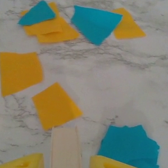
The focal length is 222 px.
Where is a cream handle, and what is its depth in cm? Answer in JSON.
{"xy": [66, 163], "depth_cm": 9.0}
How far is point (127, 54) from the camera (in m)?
0.330
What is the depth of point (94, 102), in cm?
28.3
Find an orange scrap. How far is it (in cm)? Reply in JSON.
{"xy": [55, 105], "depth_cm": 27.5}
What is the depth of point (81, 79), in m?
0.298
